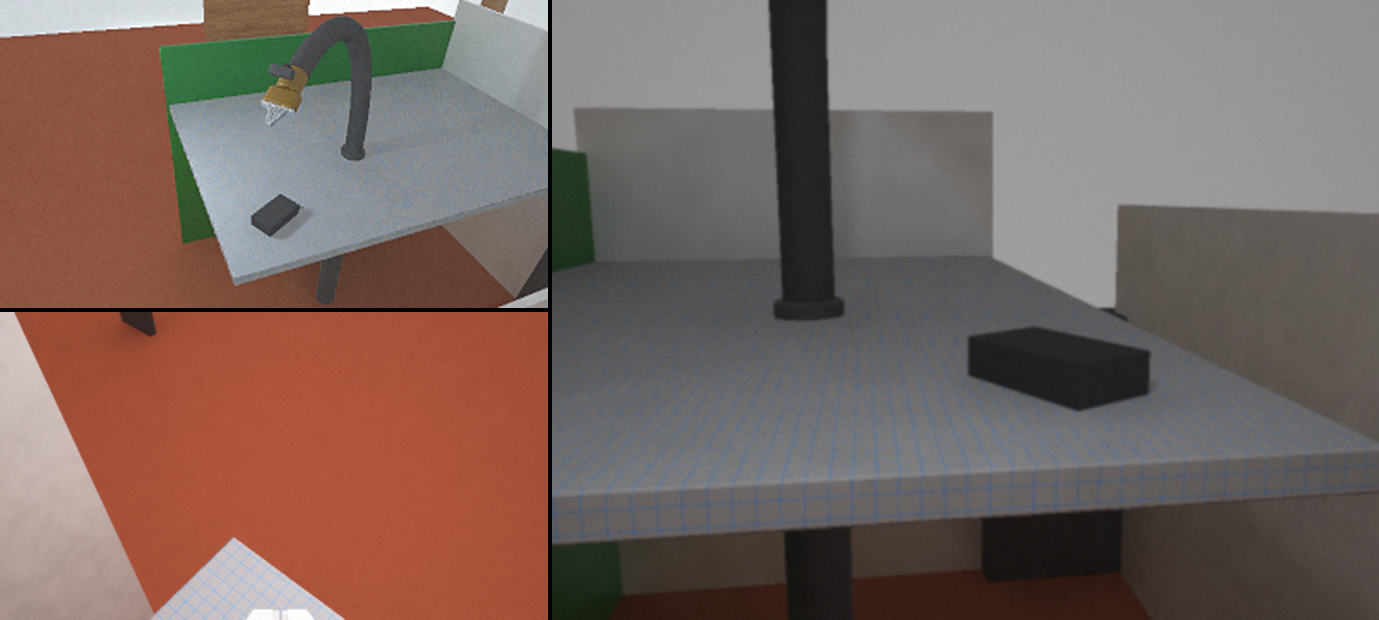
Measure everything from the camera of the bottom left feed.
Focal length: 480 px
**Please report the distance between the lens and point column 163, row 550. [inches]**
57.6 in.

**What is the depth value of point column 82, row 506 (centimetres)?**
80.8 cm.

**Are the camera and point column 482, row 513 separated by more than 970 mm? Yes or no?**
Yes.

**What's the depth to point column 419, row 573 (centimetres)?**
141.4 cm.

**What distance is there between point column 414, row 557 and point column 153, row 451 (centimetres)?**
97.2 cm.

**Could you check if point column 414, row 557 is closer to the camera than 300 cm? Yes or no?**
Yes.

